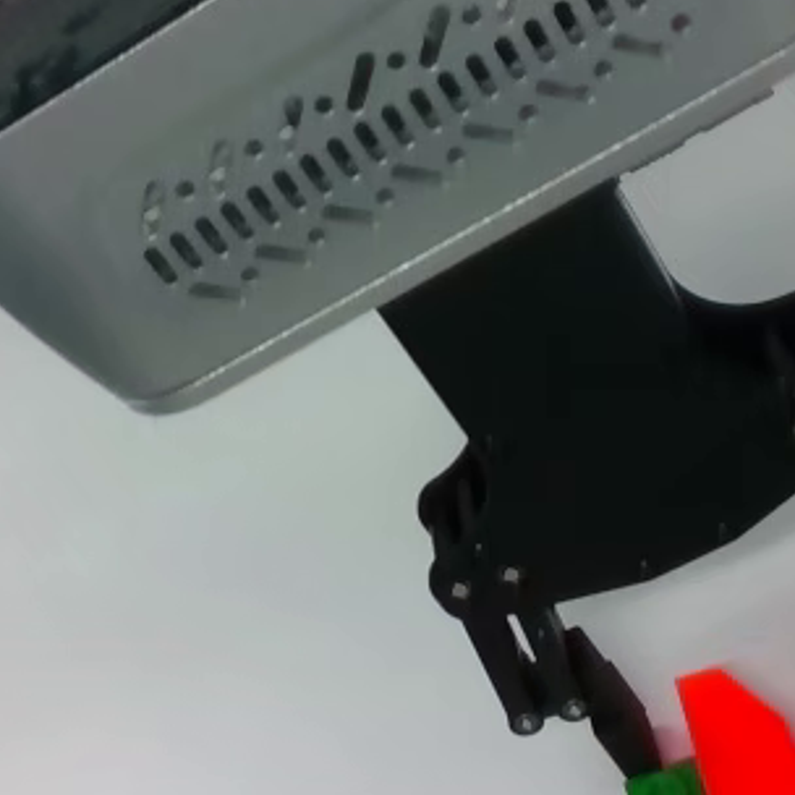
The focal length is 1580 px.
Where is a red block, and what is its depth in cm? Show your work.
Pixel: (762, 780)
Edges: (696, 764), (792, 738)
Apparent size = √((792 - 696)² + (764 - 738)²) = 99 px
Real size ≈ 1.9 cm
Depth = focal length × real size / apparent size = 1580 × 1.9 / 99 = 30.3 cm
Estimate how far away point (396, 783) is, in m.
0.358
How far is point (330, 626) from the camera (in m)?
0.394
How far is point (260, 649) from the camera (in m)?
0.398
